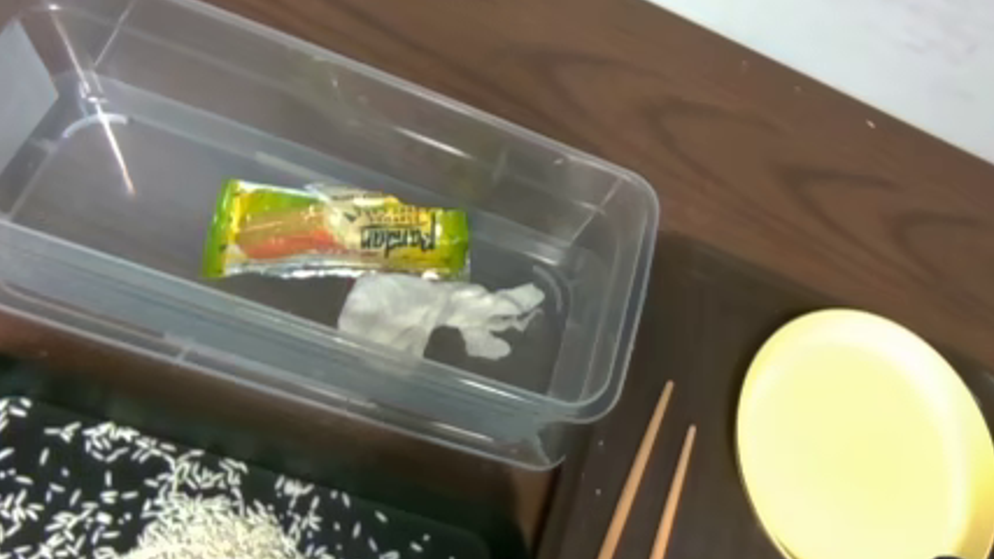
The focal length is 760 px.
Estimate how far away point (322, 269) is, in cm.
40.4
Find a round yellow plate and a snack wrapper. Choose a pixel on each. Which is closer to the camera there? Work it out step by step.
Round yellow plate: pixel (862, 434), depth: about 48.1 cm
Snack wrapper: pixel (324, 229), depth: about 40.9 cm
Compare the depths: 40.9 < 48.1
Closer to the camera: snack wrapper
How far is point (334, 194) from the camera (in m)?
0.417
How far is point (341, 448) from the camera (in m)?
0.385
